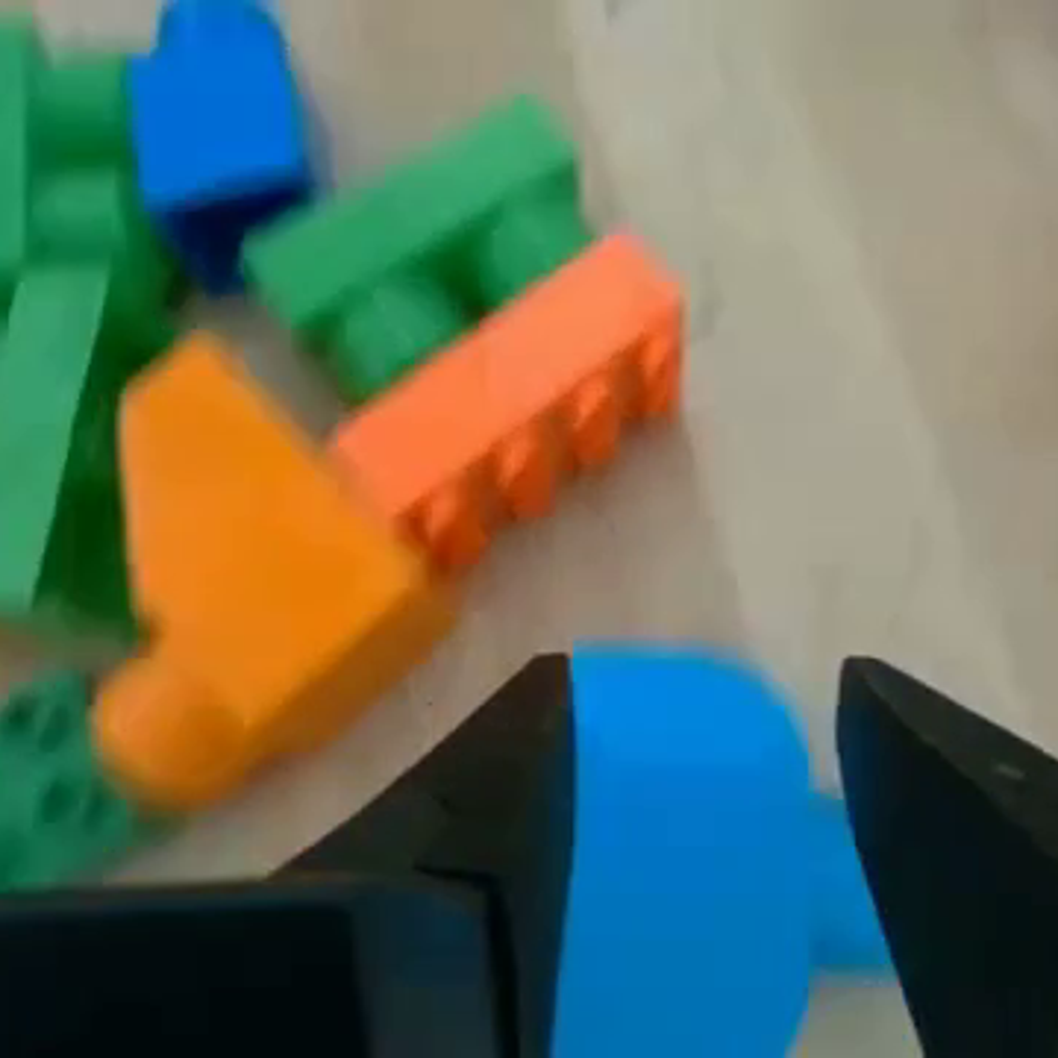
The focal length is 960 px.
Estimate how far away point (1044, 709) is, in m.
0.168
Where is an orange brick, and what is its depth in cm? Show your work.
Location: (459, 451)
Opposite edges: (383, 509), (680, 297)
Apparent size = √((680 − 383)² + (509 − 297)²) = 365 px
True size ≈ 6.1 cm
Distance = focal length × true size / apparent size = 960 × 6.1 / 365 = 16.0 cm
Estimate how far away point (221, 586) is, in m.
0.148
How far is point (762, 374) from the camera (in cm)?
18.9
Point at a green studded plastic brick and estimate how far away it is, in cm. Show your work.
Location: (395, 263)
Opposite edges: (291, 331), (566, 141)
Apparent size = √((566 − 291)² + (331 − 141)²) = 334 px
True size ≈ 6.0 cm
Distance = focal length × true size / apparent size = 960 × 6.0 / 334 = 17.2 cm
